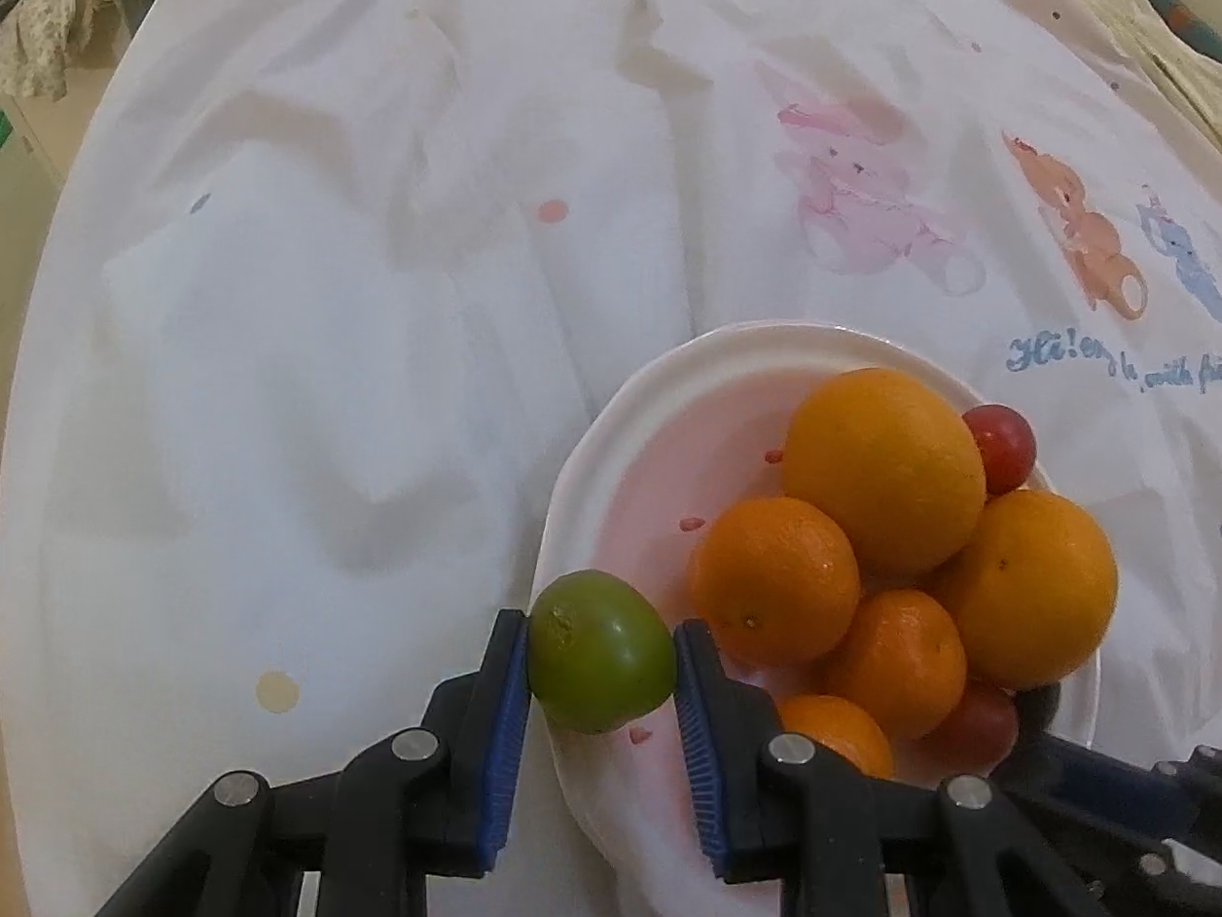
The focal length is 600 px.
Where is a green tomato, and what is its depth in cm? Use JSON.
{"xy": [598, 650], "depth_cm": 10.6}
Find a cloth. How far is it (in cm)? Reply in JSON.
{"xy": [442, 141], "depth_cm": 20.5}
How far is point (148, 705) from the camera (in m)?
0.11
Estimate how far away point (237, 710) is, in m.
0.12
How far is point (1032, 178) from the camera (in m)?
0.26
